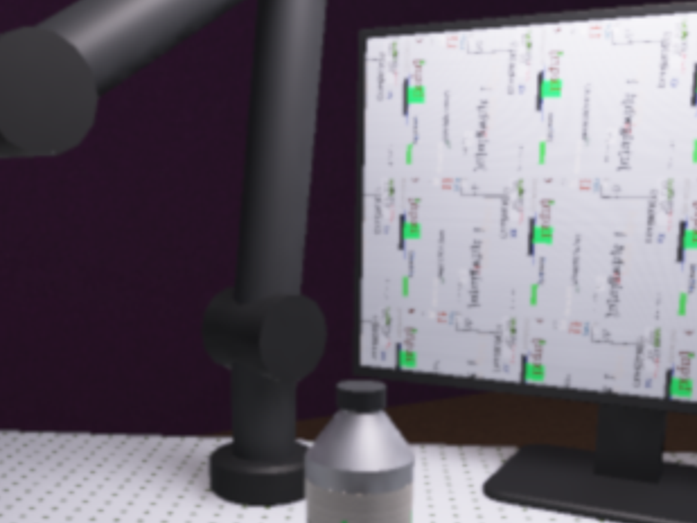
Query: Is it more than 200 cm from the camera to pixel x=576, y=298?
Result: nope
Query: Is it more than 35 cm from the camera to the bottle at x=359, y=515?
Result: yep
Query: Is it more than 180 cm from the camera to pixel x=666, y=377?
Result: nope
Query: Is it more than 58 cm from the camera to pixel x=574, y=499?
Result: yep
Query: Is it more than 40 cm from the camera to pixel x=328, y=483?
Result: yep
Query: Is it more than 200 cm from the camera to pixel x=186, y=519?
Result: nope
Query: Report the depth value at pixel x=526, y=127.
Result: Around 79.3 cm.
